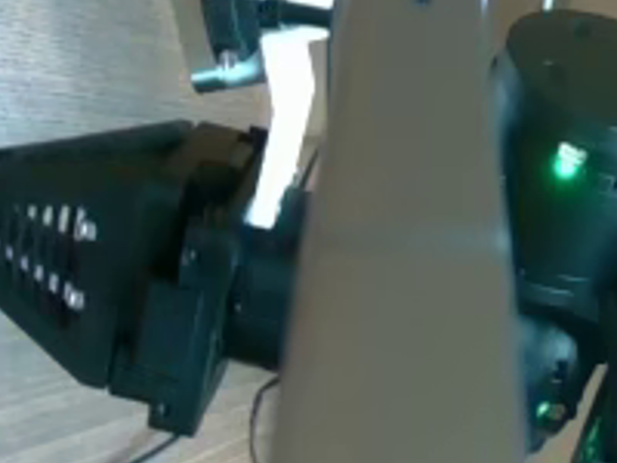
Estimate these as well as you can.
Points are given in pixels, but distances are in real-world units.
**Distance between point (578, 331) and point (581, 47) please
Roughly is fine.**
75mm

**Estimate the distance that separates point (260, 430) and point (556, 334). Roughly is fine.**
335mm

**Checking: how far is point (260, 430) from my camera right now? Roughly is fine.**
574mm

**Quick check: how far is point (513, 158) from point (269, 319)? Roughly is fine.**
82mm

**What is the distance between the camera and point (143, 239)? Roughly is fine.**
266mm

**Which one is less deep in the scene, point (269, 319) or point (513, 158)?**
point (513, 158)

